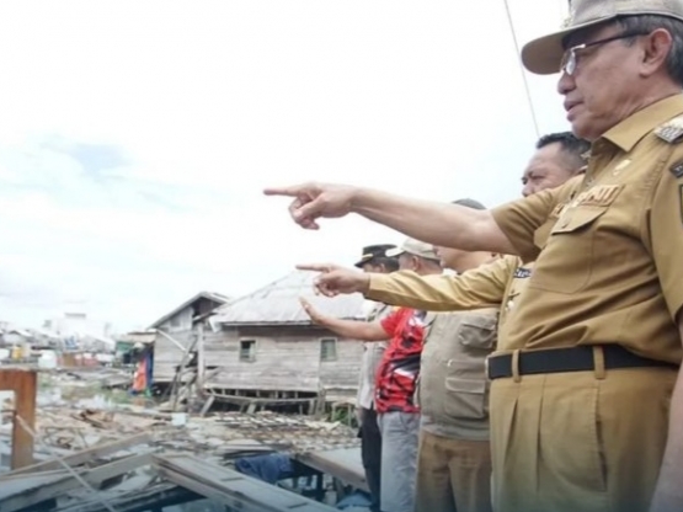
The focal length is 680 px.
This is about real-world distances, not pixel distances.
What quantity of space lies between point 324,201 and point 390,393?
2.07 m

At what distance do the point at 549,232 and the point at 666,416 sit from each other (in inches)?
19.8

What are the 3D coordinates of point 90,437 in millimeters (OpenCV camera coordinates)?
(-3019, 2183, 8090)

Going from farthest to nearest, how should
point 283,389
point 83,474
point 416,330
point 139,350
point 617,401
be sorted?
point 139,350 → point 283,389 → point 83,474 → point 416,330 → point 617,401

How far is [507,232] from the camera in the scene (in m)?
1.70

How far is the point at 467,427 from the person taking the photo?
2676 mm

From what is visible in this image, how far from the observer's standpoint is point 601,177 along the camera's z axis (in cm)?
132

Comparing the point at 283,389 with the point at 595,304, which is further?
the point at 283,389

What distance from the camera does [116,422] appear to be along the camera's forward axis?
12185mm

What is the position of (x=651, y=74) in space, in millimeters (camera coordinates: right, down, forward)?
(585, -343, 1313)

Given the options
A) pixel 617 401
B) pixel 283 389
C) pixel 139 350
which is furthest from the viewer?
pixel 139 350

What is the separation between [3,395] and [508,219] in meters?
2.75

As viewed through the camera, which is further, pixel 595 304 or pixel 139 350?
pixel 139 350

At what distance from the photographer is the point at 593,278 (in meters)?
1.23

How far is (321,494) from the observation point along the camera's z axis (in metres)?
6.01

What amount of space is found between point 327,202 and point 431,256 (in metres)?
2.09

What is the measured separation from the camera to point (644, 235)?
1154 mm

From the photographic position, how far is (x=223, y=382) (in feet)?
68.2

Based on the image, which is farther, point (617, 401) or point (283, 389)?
point (283, 389)

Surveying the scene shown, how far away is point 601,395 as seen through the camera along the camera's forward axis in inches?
47.0

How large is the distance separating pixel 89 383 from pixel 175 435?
8.34m

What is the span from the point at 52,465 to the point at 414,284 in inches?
127

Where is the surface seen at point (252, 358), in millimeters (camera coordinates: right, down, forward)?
(-2660, 3083, 20367)
